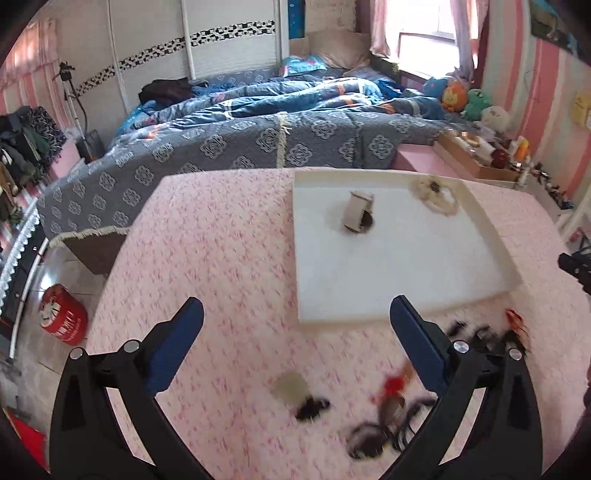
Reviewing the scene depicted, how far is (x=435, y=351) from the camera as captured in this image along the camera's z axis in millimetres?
64

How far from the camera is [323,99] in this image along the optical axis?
1.125 m

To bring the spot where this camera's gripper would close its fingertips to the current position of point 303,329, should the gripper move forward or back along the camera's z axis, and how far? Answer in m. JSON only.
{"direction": "forward", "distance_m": 0.093}

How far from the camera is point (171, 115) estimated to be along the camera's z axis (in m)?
1.233

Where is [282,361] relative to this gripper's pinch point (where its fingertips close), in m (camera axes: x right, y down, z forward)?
(-0.012, 0.089, 0.071)

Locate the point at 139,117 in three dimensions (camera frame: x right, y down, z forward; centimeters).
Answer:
(-127.4, -97.1, 136.3)

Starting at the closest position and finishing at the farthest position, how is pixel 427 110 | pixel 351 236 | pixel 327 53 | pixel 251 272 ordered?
pixel 251 272 < pixel 351 236 < pixel 427 110 < pixel 327 53

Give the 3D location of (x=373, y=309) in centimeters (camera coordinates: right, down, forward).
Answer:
(8.8, 8.2, 23.6)

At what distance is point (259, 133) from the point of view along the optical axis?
0.640 metres

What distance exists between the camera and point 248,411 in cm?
16.5

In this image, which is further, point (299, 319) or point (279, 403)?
point (299, 319)

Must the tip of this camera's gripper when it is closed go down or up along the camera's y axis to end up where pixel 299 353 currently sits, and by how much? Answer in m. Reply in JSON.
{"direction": "down", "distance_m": 0.082}

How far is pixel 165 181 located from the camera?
0.411 metres

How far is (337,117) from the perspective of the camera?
0.699m

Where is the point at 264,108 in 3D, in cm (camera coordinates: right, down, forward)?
(-17.1, -70.3, 112.0)

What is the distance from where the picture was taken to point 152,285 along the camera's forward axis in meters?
0.254

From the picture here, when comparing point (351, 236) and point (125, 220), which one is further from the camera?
point (125, 220)

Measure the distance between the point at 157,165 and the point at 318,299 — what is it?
27.08 inches

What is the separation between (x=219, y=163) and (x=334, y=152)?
1.224 feet

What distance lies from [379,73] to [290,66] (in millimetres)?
831

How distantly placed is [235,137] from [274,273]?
52.5 centimetres

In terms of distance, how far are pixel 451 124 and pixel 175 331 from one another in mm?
1121

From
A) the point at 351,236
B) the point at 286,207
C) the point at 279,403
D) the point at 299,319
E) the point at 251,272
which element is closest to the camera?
the point at 279,403

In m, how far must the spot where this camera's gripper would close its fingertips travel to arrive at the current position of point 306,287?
0.129

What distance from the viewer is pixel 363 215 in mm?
309

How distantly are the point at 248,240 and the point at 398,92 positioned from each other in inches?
68.76

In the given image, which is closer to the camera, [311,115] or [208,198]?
[208,198]
